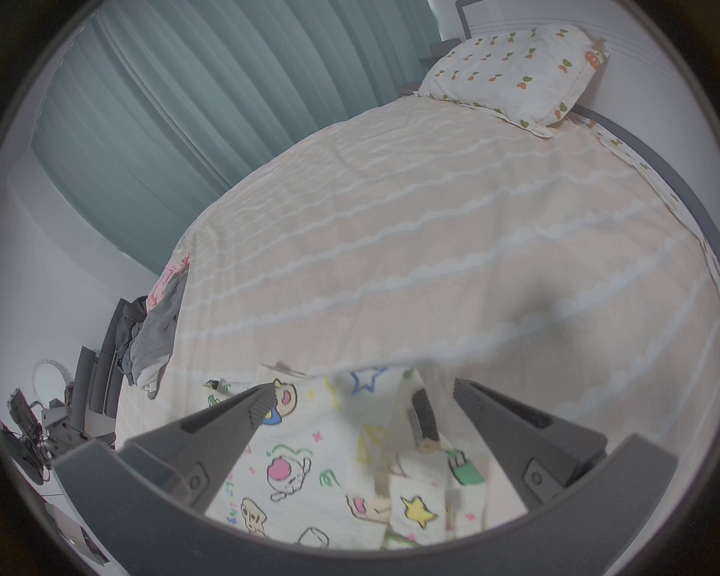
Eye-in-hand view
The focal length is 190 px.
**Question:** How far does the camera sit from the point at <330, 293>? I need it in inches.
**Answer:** 8.7 in, roughly.

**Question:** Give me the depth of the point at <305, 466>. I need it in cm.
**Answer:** 10.5 cm, roughly.

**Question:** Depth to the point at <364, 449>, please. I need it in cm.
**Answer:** Roughly 9.4 cm.

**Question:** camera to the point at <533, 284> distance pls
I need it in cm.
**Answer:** 13.2 cm, roughly.

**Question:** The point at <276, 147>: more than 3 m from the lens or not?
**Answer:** No.

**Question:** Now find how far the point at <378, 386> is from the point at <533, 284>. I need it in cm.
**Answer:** Looks like 15.3 cm.

